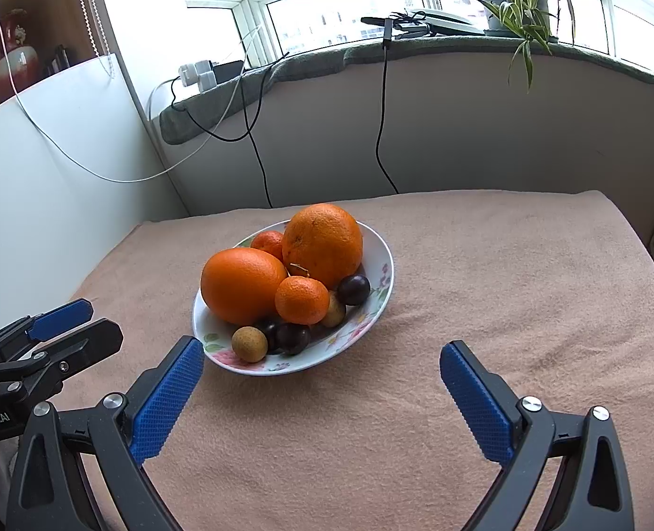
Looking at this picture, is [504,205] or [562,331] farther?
[504,205]

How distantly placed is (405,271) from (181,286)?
257mm

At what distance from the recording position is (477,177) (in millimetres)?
429

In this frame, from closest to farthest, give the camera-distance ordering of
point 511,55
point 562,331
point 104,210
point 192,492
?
point 192,492, point 562,331, point 511,55, point 104,210

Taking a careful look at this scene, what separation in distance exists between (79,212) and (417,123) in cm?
60.9

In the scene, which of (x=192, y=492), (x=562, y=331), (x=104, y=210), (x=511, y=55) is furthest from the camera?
(x=104, y=210)

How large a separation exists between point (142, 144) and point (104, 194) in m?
0.154

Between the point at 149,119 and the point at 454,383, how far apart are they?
703 mm

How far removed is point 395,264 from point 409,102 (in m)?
0.277

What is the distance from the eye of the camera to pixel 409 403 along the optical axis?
166 mm

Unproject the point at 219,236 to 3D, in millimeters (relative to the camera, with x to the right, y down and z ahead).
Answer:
(-149, -39, 385)

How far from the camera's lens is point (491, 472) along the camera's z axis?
0.374 feet

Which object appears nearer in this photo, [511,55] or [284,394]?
[284,394]

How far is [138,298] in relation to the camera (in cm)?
33.0

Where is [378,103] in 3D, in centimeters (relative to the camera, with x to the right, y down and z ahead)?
(8.0, -24.7, 39.3)

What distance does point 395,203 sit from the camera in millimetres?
341

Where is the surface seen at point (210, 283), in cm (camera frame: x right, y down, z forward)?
(-9.2, 1.5, 21.7)

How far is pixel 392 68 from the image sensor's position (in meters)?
0.351

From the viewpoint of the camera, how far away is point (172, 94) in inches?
20.30

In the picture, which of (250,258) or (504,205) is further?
(504,205)

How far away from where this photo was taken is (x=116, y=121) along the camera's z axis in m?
0.434

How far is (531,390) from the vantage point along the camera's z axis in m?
0.142

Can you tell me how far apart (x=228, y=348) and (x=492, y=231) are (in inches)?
10.63
